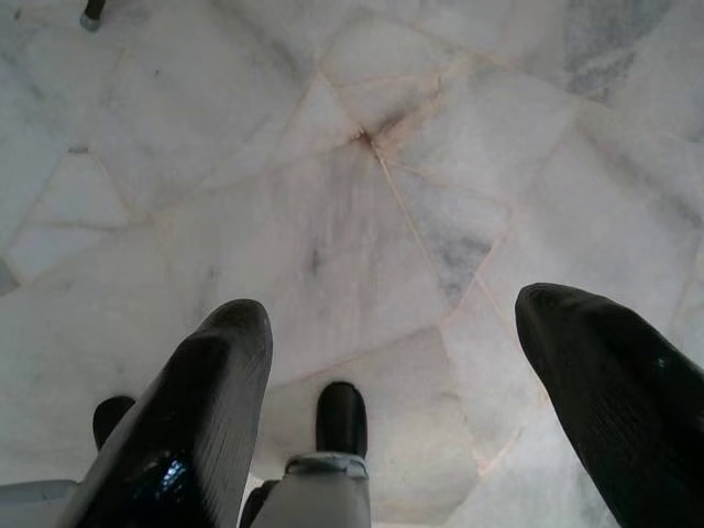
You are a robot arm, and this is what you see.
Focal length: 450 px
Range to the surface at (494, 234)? 70.2 centimetres
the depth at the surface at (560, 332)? 8.1 centimetres
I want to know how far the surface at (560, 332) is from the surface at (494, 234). 65.1 centimetres
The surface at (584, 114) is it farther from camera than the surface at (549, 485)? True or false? True
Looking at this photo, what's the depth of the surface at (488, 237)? 70.2 centimetres
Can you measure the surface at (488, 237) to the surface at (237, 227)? 39.7 centimetres
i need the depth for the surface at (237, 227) 71.1 centimetres
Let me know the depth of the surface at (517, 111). 74.4 centimetres
